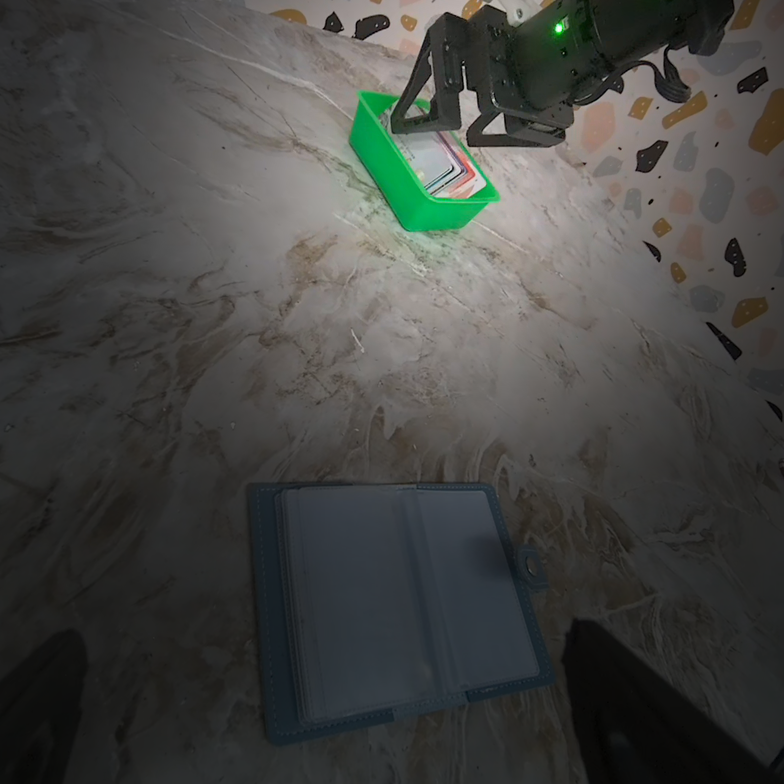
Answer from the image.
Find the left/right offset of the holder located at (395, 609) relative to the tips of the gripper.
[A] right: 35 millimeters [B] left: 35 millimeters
[A] right: 35 millimeters
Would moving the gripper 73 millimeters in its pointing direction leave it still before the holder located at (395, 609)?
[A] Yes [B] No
[A] Yes
